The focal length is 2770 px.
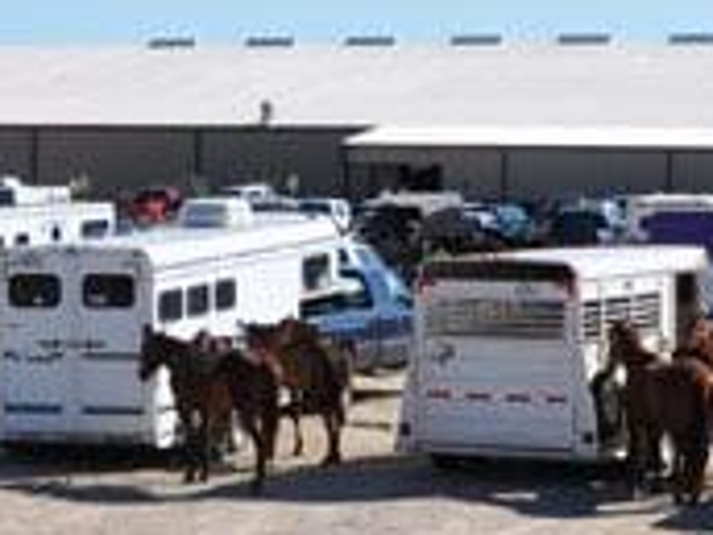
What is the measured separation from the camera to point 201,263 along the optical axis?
25877 mm

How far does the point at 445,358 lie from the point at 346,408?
13.6ft

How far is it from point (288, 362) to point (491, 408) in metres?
2.45

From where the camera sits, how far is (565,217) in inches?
2300

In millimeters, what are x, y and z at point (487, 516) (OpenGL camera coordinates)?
(1011, -1931, -21667)

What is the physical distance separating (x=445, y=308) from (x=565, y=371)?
1.17m

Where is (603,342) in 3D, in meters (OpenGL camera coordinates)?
(2.07, -0.63, -23.45)

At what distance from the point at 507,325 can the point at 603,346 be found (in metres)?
0.84

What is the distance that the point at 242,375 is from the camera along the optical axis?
23.7 meters

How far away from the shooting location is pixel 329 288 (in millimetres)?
30703

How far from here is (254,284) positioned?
1078 inches

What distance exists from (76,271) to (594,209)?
114 ft

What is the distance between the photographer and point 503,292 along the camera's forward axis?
23.3 meters

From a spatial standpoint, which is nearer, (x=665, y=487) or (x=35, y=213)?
(x=665, y=487)

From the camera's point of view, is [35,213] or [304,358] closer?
[304,358]

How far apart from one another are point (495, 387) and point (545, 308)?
84cm

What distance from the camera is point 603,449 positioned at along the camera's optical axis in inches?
911

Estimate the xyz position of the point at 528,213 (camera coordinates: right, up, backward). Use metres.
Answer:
(4.15, 1.31, -67.23)

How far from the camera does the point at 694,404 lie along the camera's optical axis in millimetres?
22005

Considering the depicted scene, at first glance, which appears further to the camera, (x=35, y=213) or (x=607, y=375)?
(x=35, y=213)

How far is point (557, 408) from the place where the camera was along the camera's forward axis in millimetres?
23194
